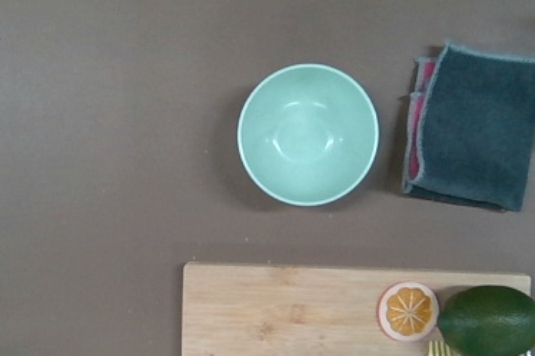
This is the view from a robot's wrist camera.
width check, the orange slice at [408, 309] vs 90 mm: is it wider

no

